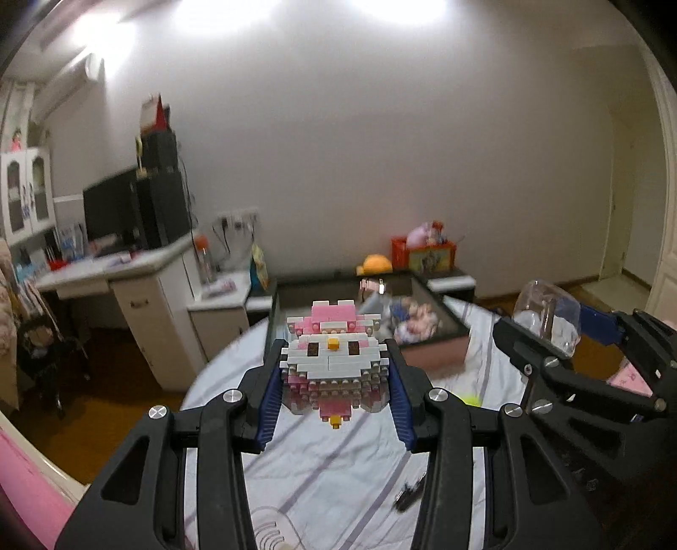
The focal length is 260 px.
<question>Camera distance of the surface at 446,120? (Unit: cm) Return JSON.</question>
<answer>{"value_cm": 123}</answer>
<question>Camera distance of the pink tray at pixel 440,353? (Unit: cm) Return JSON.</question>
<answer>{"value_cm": 32}</answer>
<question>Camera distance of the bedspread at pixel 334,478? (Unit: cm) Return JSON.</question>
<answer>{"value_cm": 20}</answer>
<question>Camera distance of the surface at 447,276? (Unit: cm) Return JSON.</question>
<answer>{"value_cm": 131}</answer>
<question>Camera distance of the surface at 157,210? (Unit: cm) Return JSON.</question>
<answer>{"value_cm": 97}</answer>
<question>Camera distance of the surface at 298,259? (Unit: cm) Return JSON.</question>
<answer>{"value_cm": 148}</answer>
